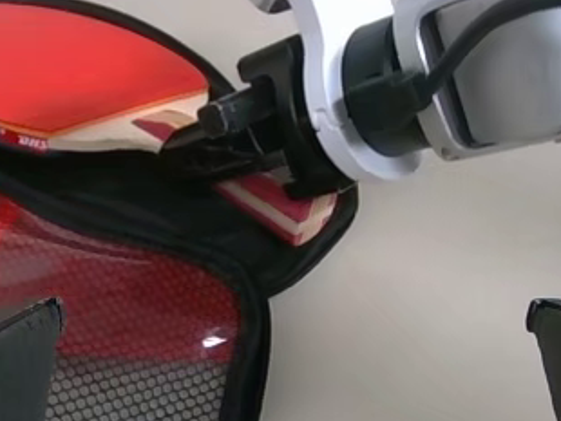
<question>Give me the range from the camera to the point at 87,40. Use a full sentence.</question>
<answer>The scene depth at the point at 87,40 is 39.3 centimetres.</answer>
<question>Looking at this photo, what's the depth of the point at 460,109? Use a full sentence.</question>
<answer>Seen from the camera, the point at 460,109 lies at a depth of 23.3 centimetres.</answer>
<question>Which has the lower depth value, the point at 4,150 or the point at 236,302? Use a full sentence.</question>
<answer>Of the point at 236,302 and the point at 4,150, the one nearer the lens is the point at 236,302.</answer>
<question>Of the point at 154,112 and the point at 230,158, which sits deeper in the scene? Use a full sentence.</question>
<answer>When the point at 154,112 and the point at 230,158 are compared by camera distance, the farther is the point at 154,112.</answer>
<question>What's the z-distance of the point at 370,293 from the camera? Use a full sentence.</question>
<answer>From where the picture was taken, the point at 370,293 is about 31.6 centimetres away.</answer>
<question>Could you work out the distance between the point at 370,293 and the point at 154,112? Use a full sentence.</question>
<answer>The point at 370,293 and the point at 154,112 are 13.4 centimetres apart.</answer>
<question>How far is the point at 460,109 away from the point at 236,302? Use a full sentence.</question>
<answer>Going straight from the point at 460,109 to the point at 236,302 covers 11.5 centimetres.</answer>
